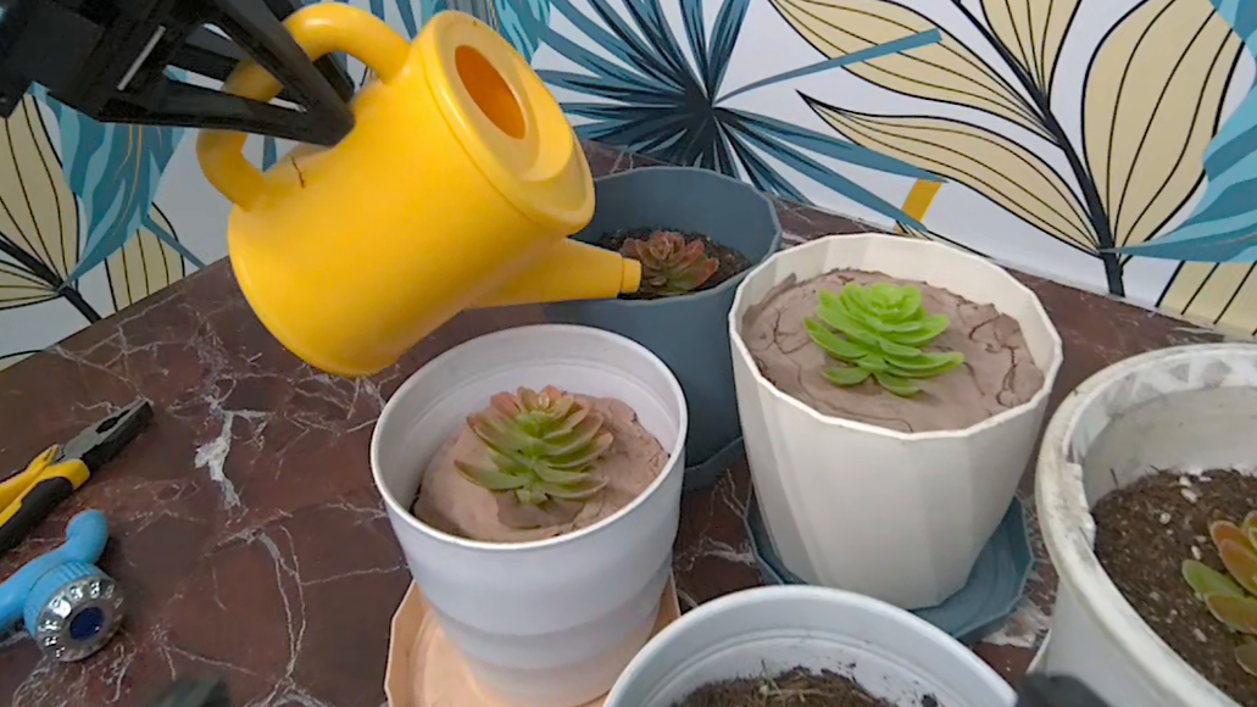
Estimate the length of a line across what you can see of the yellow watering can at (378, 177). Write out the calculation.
Physical span ≈ 13.9 cm
Edges: (230, 225), (565, 117)
Span in the image = sqrt((565 - 230)^2 + (225 - 117)^2) = 352 px
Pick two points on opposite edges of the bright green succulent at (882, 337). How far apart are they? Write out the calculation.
Physical span ≈ 5.0 cm
Edges: (830, 357), (939, 316)
Span in the image = sqrt((939 - 830)^2 + (357 - 316)^2) = 116 px
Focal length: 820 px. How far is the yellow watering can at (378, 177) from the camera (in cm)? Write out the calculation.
Distance = focal length * physical span / span in the image = 820 * 13.9 / 352 = 32.4 cm
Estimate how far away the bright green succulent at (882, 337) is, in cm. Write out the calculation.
Distance = focal length * physical span / span in the image = 820 * 5.0 / 116 = 35.3 cm
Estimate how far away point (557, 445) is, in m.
0.34
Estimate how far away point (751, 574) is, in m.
0.41
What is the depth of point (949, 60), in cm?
60.6
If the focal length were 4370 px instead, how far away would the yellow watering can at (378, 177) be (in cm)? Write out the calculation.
Distance = focal length * physical span / span in the image = 4370 * 13.9 / 352 = 172.6 cm
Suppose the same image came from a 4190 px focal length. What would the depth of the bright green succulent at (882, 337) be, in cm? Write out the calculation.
Distance = focal length * physical span / span in the image = 4190 * 5.0 / 116 = 180.6 cm
